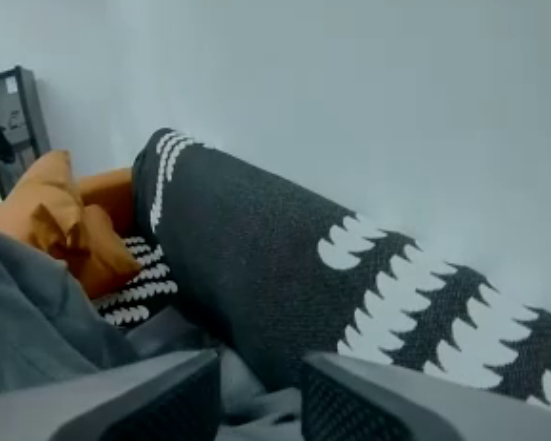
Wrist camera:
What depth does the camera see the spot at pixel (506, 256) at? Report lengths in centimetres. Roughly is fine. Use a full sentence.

In this image, the depth of the spot at pixel (506, 256) is roughly 17 cm.

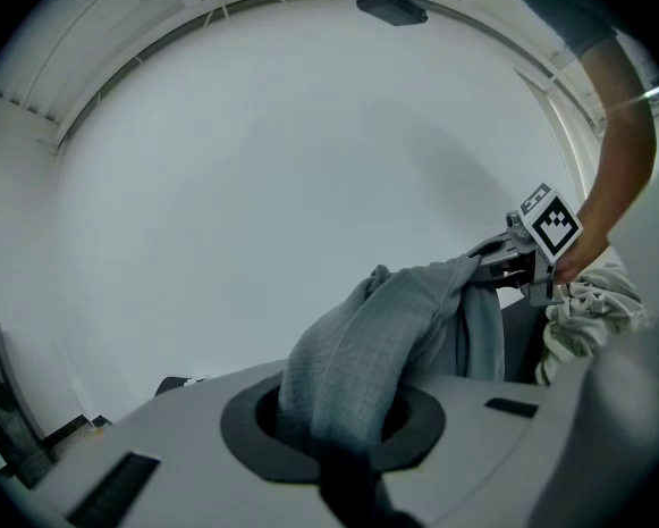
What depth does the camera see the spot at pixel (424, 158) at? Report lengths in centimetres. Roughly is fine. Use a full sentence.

In this image, the depth of the spot at pixel (424, 158) is roughly 47 cm.

